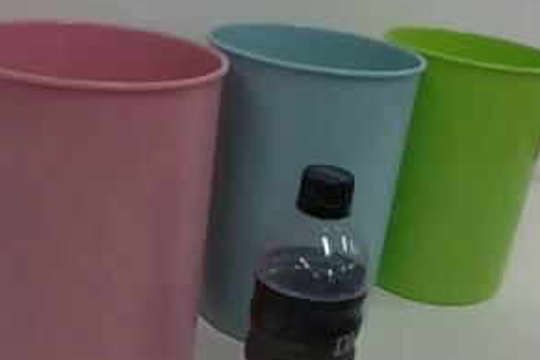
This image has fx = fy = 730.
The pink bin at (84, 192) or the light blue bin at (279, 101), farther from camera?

The light blue bin

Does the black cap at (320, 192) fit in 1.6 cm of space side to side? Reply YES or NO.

NO

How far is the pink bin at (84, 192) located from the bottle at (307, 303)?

Approximately 14 cm

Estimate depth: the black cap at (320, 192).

Approximately 40 cm

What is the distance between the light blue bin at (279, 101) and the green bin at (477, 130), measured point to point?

Approximately 19 cm

